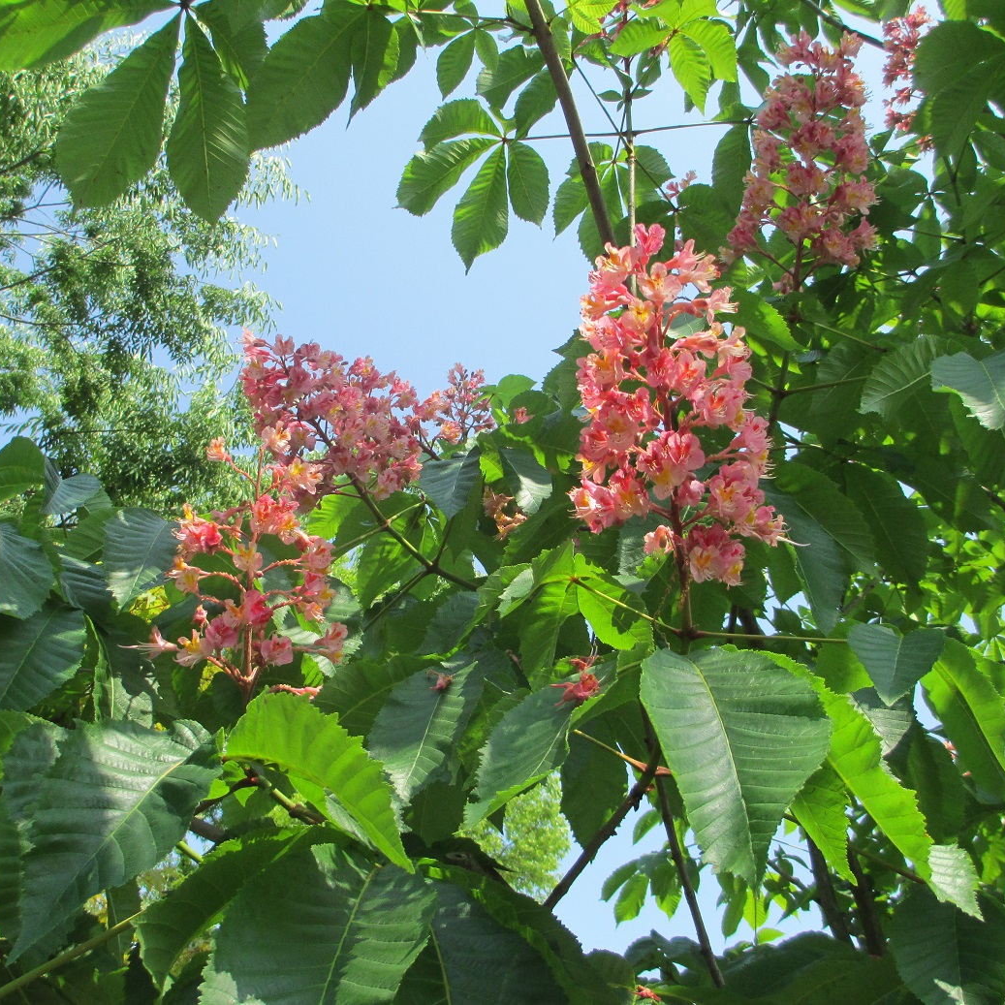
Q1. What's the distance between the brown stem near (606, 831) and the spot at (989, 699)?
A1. 9.6 inches

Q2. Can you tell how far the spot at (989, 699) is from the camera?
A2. 21.3 inches

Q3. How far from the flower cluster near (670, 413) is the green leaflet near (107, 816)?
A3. 12.5 inches

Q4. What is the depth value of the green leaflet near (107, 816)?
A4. 18.5 inches

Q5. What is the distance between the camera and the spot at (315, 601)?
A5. 29.1 inches

